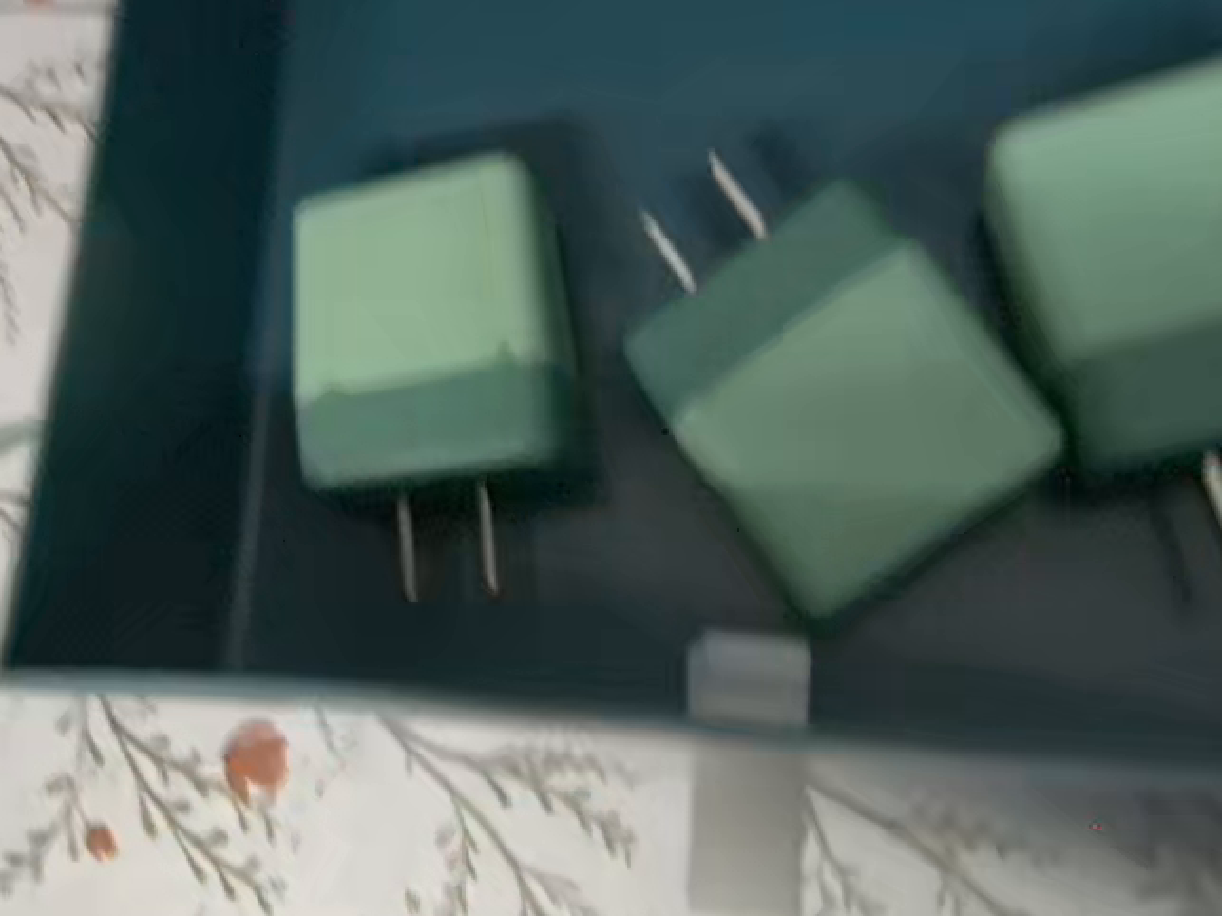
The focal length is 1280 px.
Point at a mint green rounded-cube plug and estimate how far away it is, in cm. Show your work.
Pixel: (434, 371)
Edge pixels: (404, 173), (446, 481)
Span in the image = sqrt((446 - 404)^2 + (481 - 173)^2) = 311 px
True span ≈ 4.6 cm
Depth = focal length * true span / span in the image = 1280 * 4.6 / 311 = 18.9 cm
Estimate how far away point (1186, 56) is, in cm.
20.0
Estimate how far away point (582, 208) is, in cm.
22.3
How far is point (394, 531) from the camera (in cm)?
21.6
